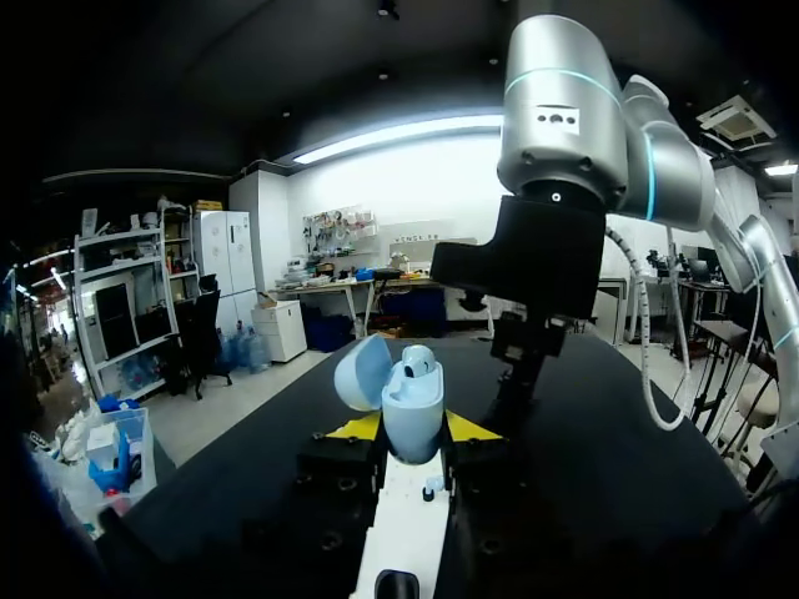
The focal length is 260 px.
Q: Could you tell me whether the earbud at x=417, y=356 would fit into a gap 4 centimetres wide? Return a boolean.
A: true
